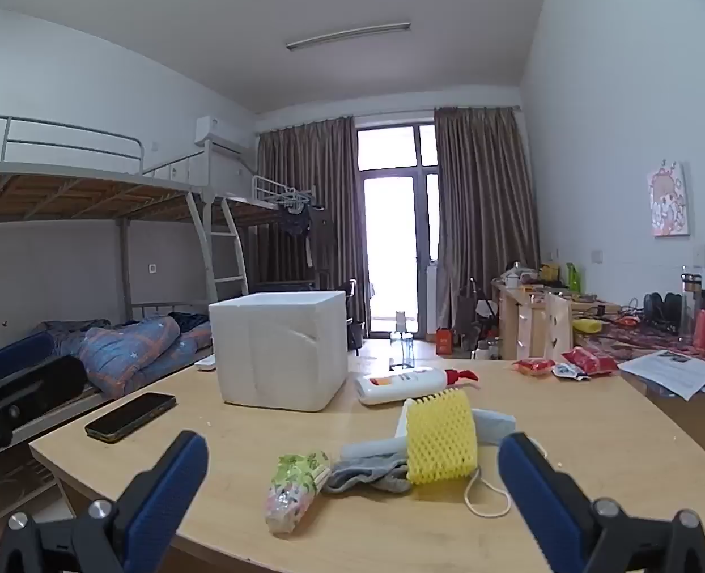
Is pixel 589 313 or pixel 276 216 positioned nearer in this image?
pixel 589 313

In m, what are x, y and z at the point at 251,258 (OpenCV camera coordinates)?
(-1.276, -0.371, 4.285)

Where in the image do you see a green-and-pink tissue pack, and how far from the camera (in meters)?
[294,486], 0.249 meters

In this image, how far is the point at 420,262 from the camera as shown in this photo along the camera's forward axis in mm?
4005

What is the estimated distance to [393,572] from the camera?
0.182 m

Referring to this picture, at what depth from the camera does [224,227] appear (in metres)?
3.727

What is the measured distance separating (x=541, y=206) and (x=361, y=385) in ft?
11.480

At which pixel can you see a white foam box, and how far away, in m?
[281, 353], 0.478 m

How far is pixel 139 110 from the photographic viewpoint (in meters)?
2.457

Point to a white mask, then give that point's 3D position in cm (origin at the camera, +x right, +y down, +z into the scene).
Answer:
[494, 424], at (16.4, 15.3, 35.1)

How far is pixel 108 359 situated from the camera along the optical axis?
1.254 metres

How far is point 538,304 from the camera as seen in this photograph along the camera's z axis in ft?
5.334

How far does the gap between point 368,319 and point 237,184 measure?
2.333 metres

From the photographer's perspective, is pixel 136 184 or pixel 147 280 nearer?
pixel 136 184

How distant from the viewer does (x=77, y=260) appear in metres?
1.983

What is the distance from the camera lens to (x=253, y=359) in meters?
0.489

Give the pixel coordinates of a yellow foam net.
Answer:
[439, 438]

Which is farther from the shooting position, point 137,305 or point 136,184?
point 137,305

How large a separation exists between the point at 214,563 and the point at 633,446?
0.478 metres

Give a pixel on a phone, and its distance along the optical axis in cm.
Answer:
[131,415], 42.3 cm

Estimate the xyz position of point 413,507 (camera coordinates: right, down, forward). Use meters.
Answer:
(0.055, 0.193, 0.259)

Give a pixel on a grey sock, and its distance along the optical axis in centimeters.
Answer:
(368, 475), 28.2 centimeters

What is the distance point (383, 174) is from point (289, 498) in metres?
4.150
